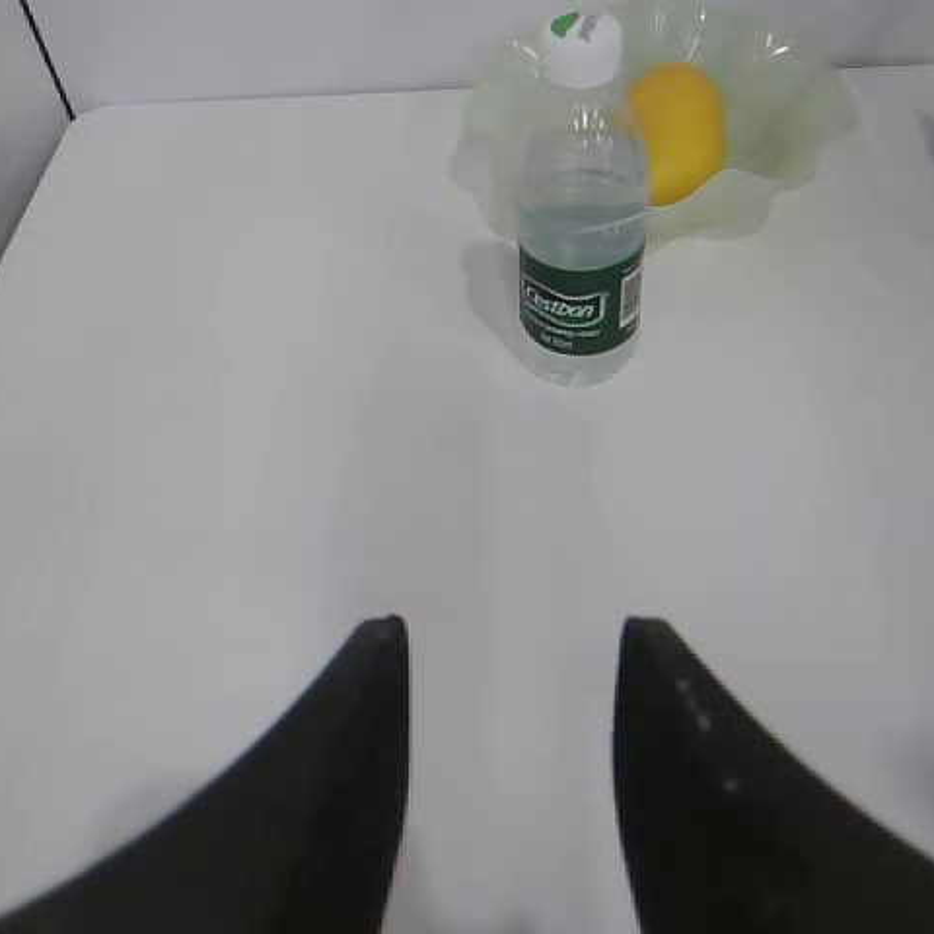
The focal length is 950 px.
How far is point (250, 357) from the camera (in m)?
0.499
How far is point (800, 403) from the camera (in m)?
0.461
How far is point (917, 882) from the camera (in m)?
0.066
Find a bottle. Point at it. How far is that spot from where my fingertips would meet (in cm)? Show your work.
Where the fingertips would meet: at (506, 683), depth ≈ 12.0 cm
Bottle: at (580, 193), depth ≈ 39.7 cm
Forward = object depth − fingertip depth = 39.7 − 12.0 = 27.7 cm
Right of the fingertips ≈ 3.6 cm
Down from the fingertips ≈ -13.0 cm
Total distance = √(forward² + right² + down²) = √(27.7² + 3.6² + (-13.0)²) = 30.8 cm
